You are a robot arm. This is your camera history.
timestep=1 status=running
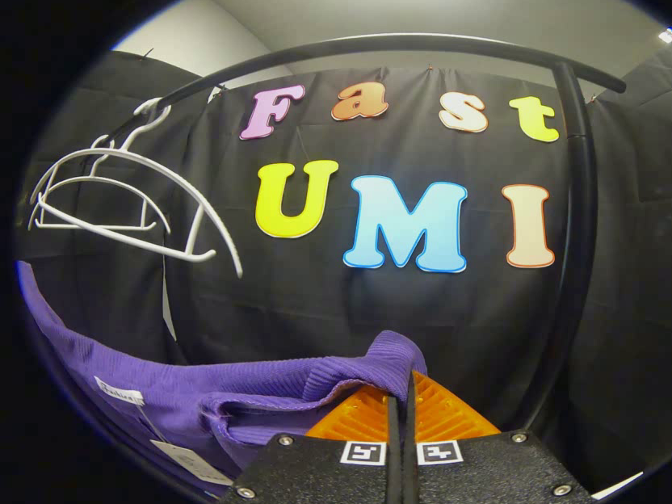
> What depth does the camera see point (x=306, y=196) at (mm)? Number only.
907
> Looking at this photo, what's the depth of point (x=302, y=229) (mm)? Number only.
889
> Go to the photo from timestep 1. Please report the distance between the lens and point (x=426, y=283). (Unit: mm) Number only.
730
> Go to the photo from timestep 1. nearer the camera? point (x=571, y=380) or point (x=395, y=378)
point (x=395, y=378)
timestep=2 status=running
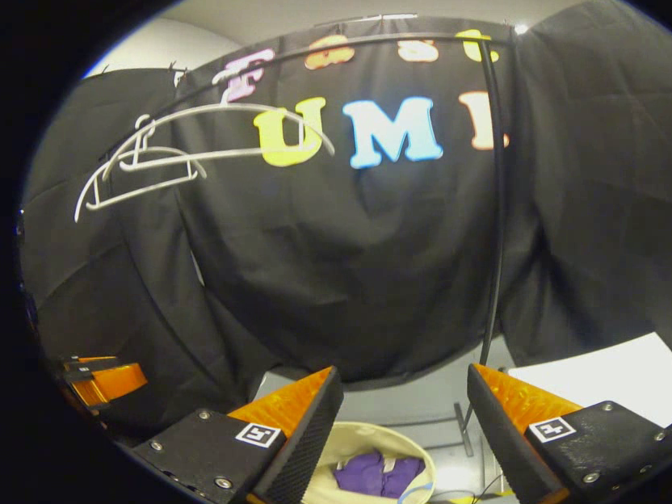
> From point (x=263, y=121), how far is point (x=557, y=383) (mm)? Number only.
1454
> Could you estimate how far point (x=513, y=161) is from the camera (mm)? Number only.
843
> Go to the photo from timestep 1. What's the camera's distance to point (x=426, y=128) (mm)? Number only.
819
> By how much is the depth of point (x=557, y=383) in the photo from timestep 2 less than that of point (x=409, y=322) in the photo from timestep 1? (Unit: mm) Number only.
379
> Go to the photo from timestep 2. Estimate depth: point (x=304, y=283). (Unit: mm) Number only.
1069
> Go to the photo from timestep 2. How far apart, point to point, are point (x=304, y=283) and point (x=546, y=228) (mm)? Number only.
1056
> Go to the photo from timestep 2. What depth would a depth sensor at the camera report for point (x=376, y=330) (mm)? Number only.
1050
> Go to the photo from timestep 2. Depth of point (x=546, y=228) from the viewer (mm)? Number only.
813
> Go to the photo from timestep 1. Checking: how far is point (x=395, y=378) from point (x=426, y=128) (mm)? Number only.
965
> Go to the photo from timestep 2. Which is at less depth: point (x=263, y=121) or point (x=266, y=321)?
point (x=263, y=121)
